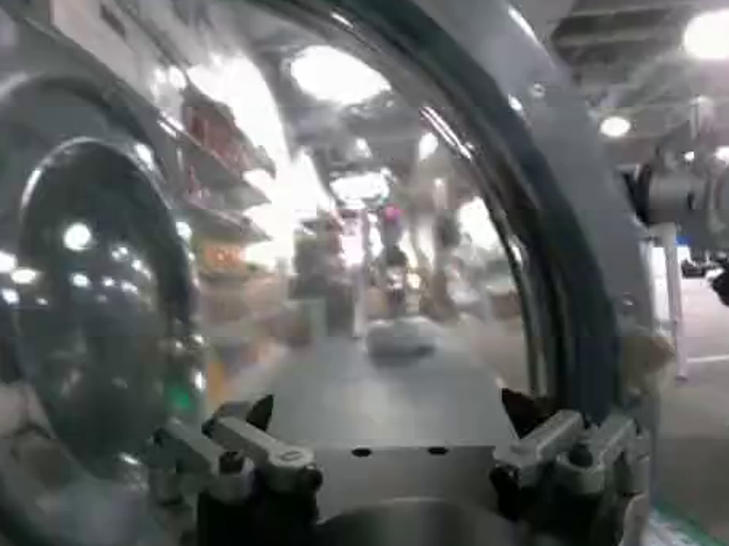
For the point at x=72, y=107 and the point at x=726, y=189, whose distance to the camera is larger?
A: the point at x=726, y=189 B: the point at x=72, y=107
B
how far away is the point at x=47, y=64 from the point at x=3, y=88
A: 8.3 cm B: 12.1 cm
A
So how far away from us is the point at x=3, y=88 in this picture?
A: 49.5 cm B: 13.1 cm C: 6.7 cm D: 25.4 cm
A
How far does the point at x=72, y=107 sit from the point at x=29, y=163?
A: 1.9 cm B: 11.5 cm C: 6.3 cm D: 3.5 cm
B
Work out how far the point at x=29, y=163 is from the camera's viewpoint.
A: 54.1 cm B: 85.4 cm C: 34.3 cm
A
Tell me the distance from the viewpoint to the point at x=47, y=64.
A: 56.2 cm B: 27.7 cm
A
